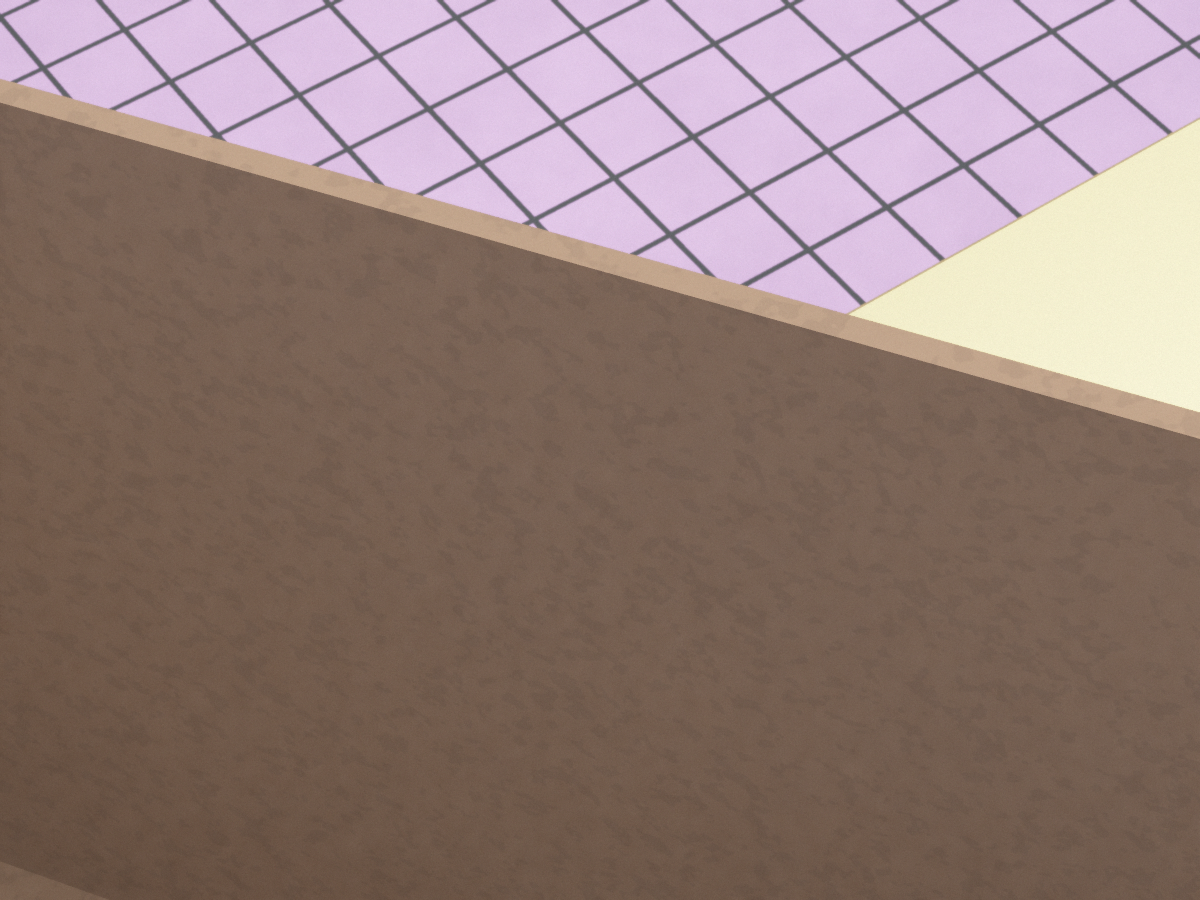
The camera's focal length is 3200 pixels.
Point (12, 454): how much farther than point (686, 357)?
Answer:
84 mm
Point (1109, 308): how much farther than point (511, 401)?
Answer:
258 mm
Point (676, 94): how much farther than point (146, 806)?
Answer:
1180 mm
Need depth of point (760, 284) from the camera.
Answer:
1659 mm
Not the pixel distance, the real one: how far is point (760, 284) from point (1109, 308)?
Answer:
967 mm
